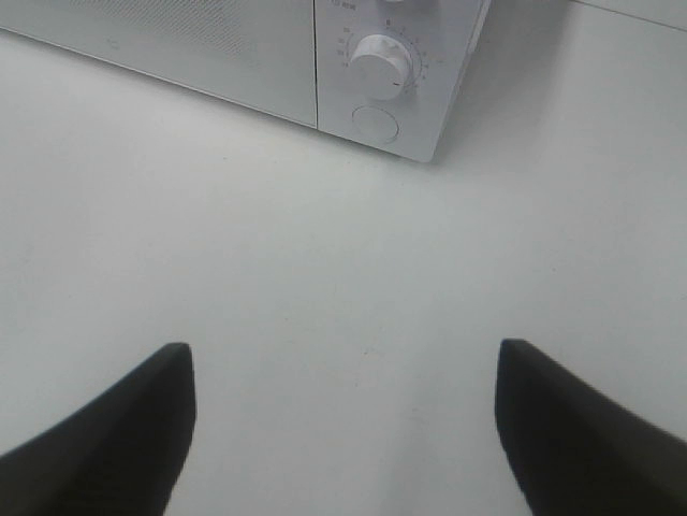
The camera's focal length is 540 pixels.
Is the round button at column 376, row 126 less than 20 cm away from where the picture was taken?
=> Nope
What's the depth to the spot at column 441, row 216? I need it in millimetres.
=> 403
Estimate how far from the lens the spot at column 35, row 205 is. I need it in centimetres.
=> 39.9
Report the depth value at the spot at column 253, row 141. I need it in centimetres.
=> 42.5
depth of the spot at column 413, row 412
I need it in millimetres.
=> 339
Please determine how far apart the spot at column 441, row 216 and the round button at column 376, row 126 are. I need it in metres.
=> 0.083
